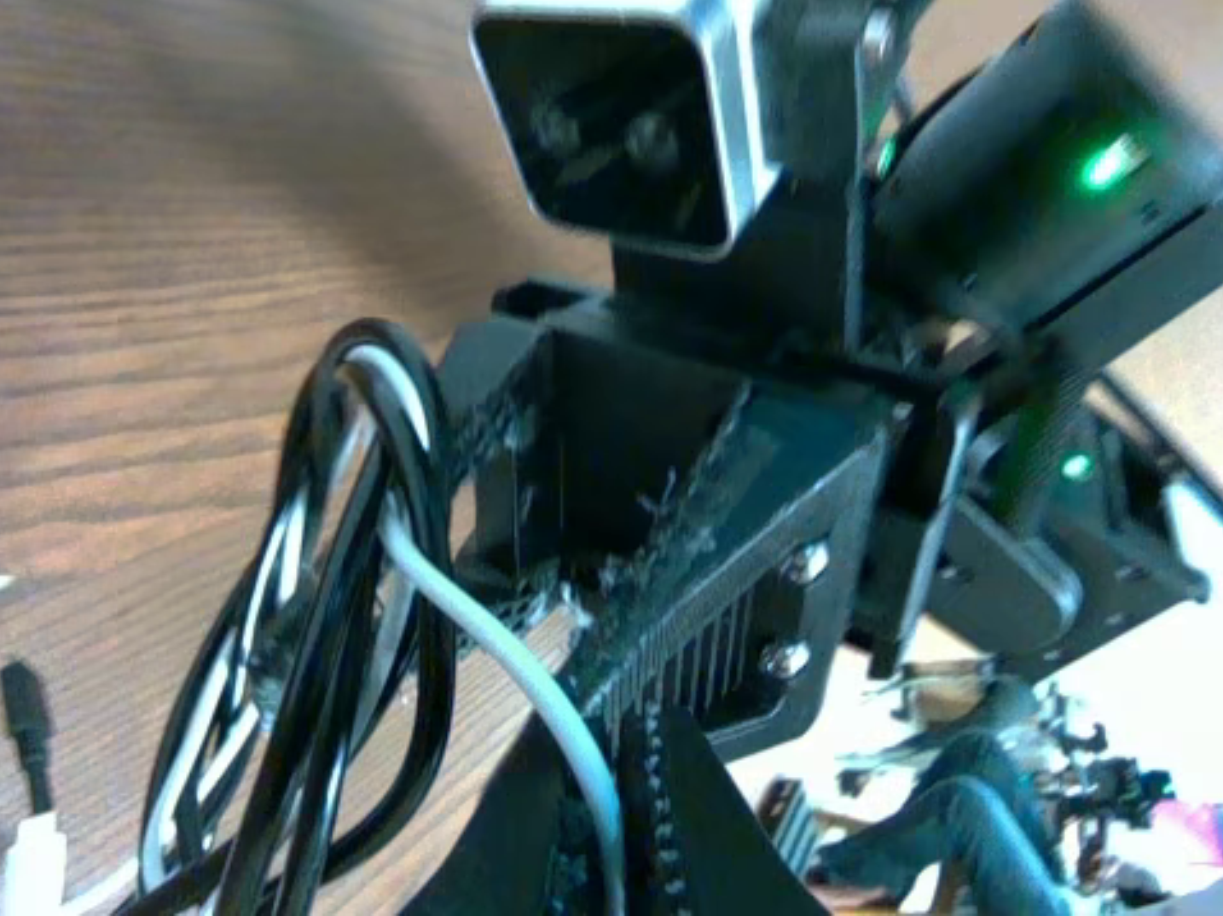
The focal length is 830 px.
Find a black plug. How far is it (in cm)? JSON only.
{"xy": [21, 684], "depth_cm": 25.2}
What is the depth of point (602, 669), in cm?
10.5
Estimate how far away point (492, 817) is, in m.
0.067
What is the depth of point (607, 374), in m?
0.154
